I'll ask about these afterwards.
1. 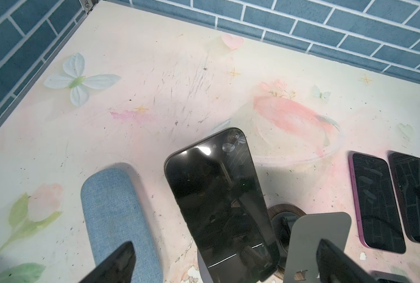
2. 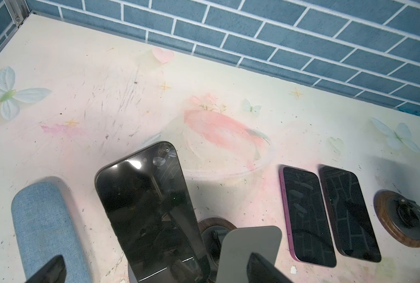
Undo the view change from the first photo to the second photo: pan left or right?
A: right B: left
B: left

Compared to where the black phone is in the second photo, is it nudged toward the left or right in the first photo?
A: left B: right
B: right

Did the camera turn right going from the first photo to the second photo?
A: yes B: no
A: yes

